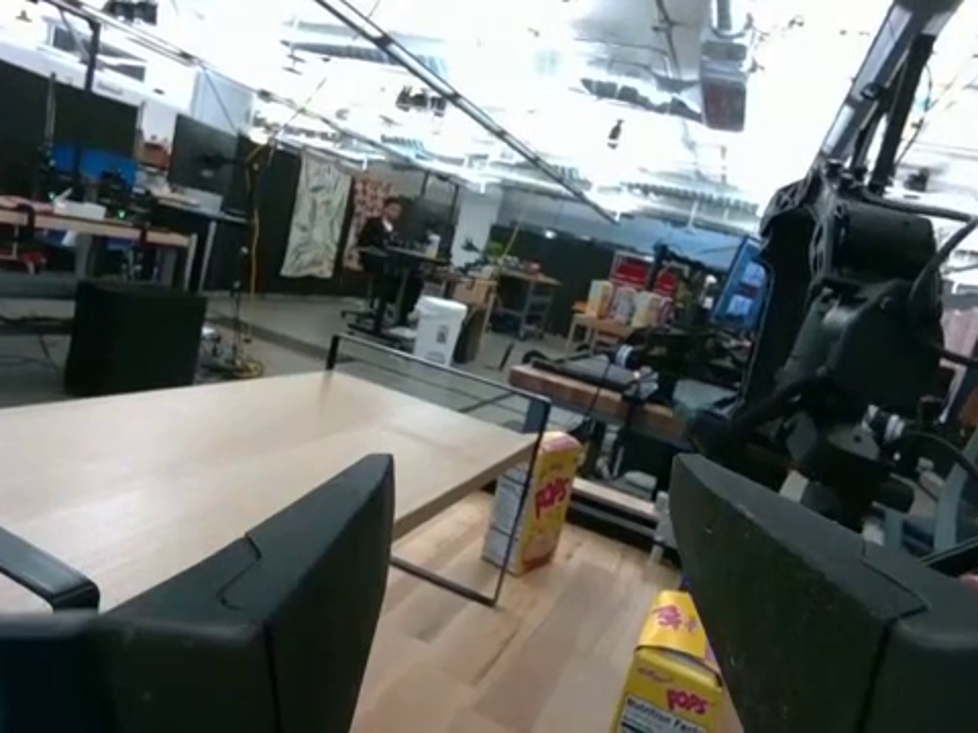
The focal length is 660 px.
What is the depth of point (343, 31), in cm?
475.1
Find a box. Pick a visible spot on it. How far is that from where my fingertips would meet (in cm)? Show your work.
Where the fingertips would meet: pixel (542, 487), depth ≈ 11.0 cm
Box: pixel (532, 530), depth ≈ 61.1 cm
Ahead = object depth − fingertip depth = 61.1 − 11.0 = 50.1 cm
Right of the fingertips ≈ 3.8 cm
Down from the fingertips ≈ 12.8 cm
Distance = √(ahead² + right² + down²) = √(50.1² + 3.8² + 12.8²) = 51.8 cm
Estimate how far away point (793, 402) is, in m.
0.482
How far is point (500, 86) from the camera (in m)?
4.687
